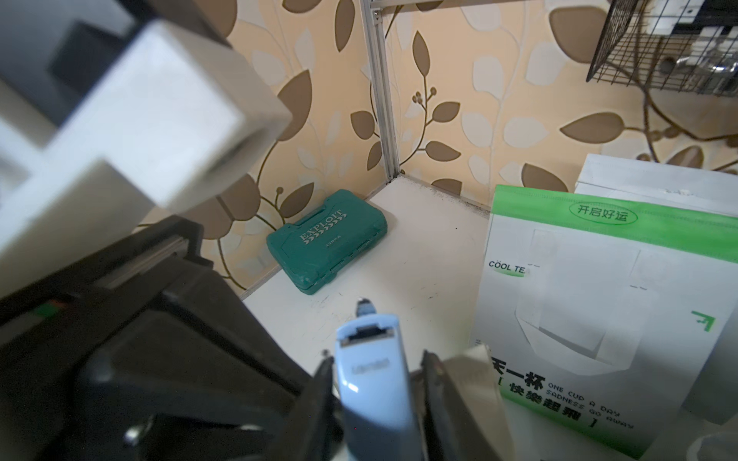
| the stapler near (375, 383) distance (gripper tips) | 11 millimetres |
